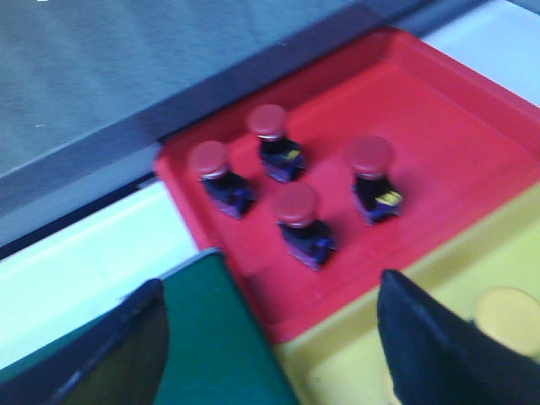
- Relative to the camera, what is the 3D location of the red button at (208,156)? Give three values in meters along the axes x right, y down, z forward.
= (-0.051, -0.032, 0.361)
